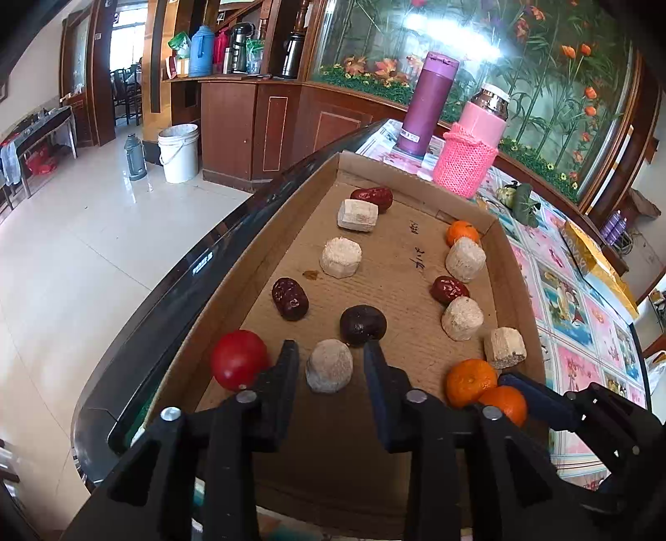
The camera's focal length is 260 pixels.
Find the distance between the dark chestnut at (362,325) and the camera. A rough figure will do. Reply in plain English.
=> Somewhere near 140 millimetres.
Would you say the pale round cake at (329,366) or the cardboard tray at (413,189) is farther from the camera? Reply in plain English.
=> the cardboard tray
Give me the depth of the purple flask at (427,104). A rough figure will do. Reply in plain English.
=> It's 362 millimetres away.
